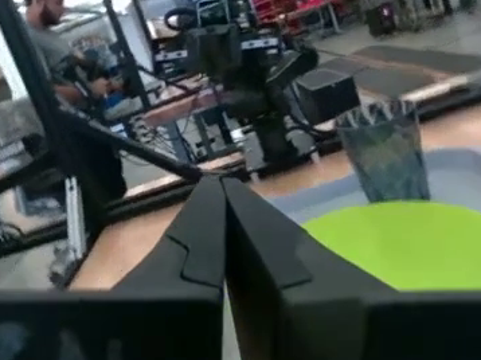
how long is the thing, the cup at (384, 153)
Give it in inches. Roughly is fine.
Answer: 5
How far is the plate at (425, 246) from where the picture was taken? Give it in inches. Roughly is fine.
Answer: 16
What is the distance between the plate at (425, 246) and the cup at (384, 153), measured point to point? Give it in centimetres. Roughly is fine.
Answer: 11
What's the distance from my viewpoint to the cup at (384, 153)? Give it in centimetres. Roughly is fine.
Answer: 48
